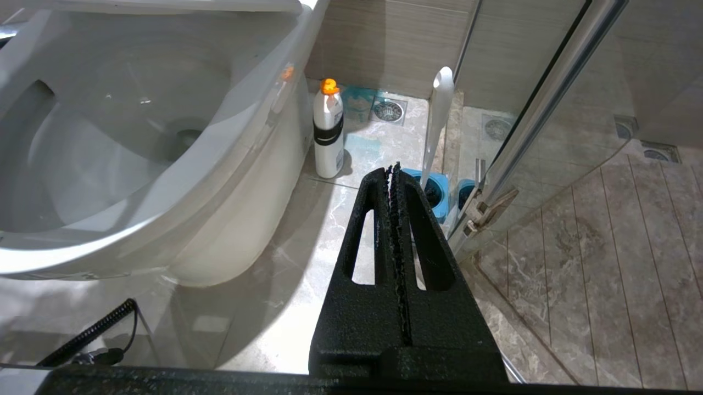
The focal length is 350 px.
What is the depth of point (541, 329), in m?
0.634
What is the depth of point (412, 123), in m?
0.950
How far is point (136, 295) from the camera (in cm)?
68.0
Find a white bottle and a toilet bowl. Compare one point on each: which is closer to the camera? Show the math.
White bottle: pixel (329, 131), depth ≈ 68.8 cm
Toilet bowl: pixel (99, 137), depth ≈ 55.5 cm
Comparison: 55.5 < 68.8
Closer: toilet bowl
